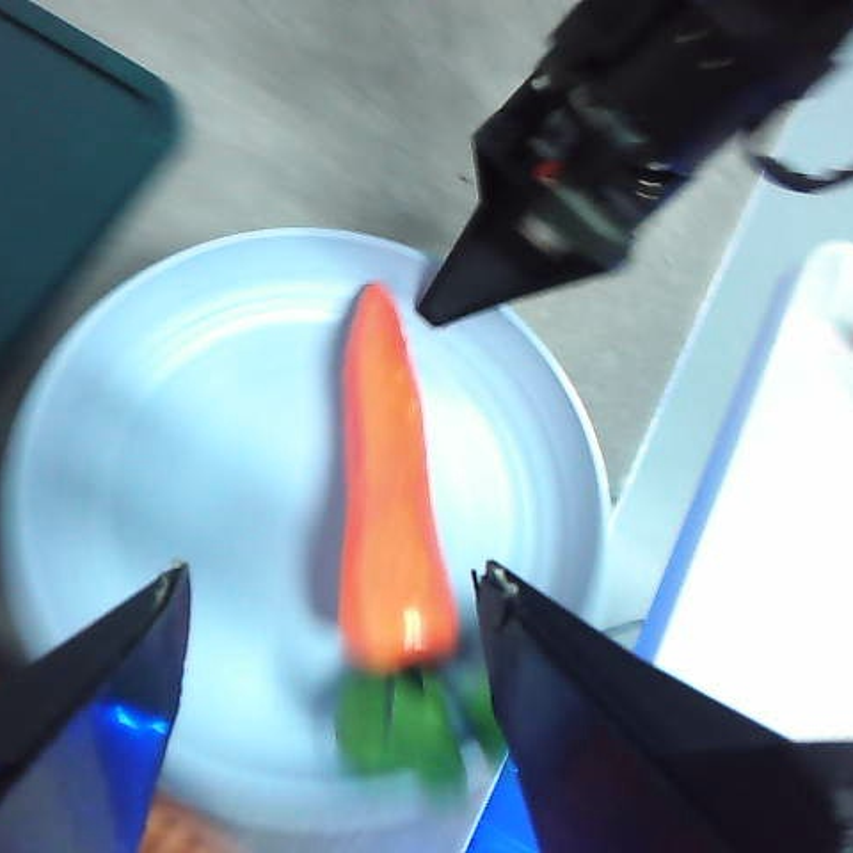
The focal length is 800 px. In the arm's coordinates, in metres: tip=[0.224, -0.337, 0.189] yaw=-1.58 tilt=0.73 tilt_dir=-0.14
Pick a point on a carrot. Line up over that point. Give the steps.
Carrot: pixel (390, 496)
Going straight down, the gripper lands at: (286, 673)
Offset right in the image ~ 0.035 m
Offset up in the image ~ 0.060 m
Image right, in the arm's axes = (cos(yaw), sin(yaw)) = (cos(-1.58), sin(-1.58)) = (-0.009, -1.000)
Image up, in the arm's axes = (-sin(yaw), cos(yaw)) = (1.000, -0.009)
Move = offset right * image right + offset up * image up = 0.035 * (-0.009, -1.000) + 0.060 * (1.000, -0.009) = (0.060, -0.036) m
Goal = tip + move = (0.224, -0.337) + (0.060, -0.036) = (0.284, -0.373) m
Distance to move = sqrt(0.060**2 + (-0.036)**2) = 0.070 m
Lined up already (within 0.02 m)? 0.070 >= 0.02, so no
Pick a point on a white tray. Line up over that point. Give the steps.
White tray: pixel (823, 534)
Going straight down, the gripper lands at: (286, 673)
Offset right in the image ~ 0.229 m
Offset up in the image ~ 0.059 m
Image right, in the arm's axes = (cos(yaw), sin(yaw)) = (cos(-1.58), sin(-1.58)) = (-0.009, -1.000)
Image up, in the arm's axes = (-sin(yaw), cos(yaw)) = (1.000, -0.009)
Move = offset right * image right + offset up * image up = 0.229 * (-0.009, -1.000) + 0.059 * (1.000, -0.009) = (0.057, -0.230) m
Goal = tip + move = (0.224, -0.337) + (0.057, -0.230) = (0.281, -0.567) m
Distance to move = sqrt(0.057**2 + (-0.230)**2) = 0.237 m
Lined up already (within 0.02 m)? 0.237 >= 0.02, so no
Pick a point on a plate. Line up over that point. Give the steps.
Plate: pixel (162, 445)
Going straight down, the gripper lands at: (286, 673)
Offset right in the image ~ -0.050 m
Offset up in the image ~ 0.086 m
Image right, in the arm's axes = (cos(yaw), sin(yaw)) = (cos(-1.58), sin(-1.58)) = (-0.009, -1.000)
Image up, in the arm's axes = (-sin(yaw), cos(yaw)) = (1.000, -0.009)
Move = offset right * image right + offset up * image up = -0.050 * (-0.009, -1.000) + 0.086 * (1.000, -0.009) = (0.086, 0.049) m
Goal = tip + move = (0.224, -0.337) + (0.086, 0.049) = (0.310, -0.288) m
Distance to move = sqrt(0.086**2 + 0.049**2) = 0.099 m
Lined up already (within 0.02 m)? 0.099 >= 0.02, so no
